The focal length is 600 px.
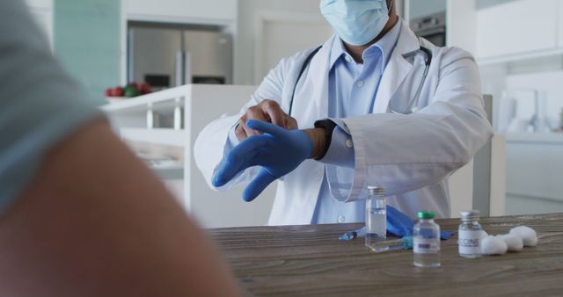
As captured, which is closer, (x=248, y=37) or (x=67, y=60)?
(x=67, y=60)

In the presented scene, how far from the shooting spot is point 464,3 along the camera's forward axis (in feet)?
13.1

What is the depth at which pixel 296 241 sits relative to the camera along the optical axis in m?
0.86

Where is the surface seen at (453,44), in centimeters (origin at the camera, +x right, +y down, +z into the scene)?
(114, -69, 397)

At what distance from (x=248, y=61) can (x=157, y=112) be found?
1837 millimetres

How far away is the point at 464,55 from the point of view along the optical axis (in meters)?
1.34

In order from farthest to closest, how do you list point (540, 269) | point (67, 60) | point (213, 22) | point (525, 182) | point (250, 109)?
point (213, 22) > point (525, 182) > point (250, 109) > point (540, 269) > point (67, 60)

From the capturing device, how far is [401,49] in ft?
4.41

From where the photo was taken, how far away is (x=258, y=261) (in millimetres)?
719

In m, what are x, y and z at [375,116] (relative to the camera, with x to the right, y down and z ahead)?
(0.17, -0.06, 1.07)

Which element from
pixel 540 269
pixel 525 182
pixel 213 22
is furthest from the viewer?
pixel 213 22

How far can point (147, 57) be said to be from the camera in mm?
4984

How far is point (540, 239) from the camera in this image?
2.99 feet

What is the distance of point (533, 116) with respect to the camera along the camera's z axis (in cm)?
361

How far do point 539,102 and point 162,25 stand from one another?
3121mm

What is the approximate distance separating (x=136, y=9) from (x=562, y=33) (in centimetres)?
324

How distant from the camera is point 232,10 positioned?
5121 millimetres

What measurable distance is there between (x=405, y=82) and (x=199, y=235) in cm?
116

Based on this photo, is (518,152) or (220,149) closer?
(220,149)

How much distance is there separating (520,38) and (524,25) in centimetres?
8

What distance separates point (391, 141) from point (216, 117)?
98 centimetres

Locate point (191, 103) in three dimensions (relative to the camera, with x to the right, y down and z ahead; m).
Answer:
(-0.29, -0.14, 1.91)

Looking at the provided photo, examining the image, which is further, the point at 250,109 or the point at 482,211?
the point at 482,211
